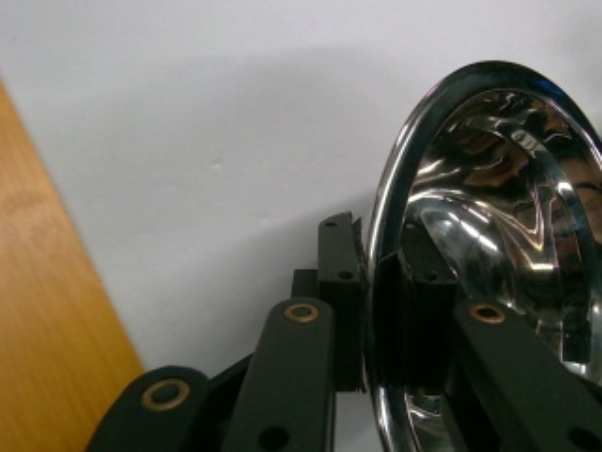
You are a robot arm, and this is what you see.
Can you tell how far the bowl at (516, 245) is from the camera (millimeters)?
168
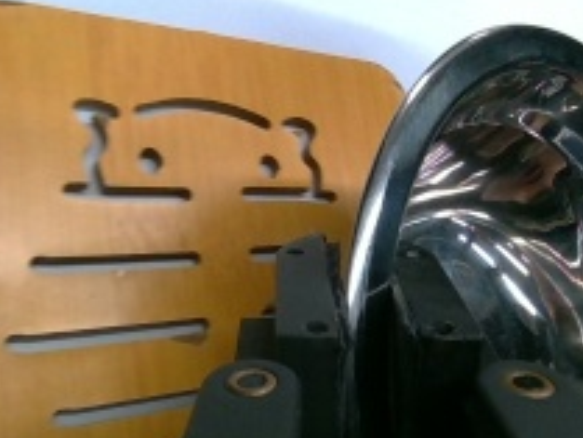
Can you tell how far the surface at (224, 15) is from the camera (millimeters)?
169
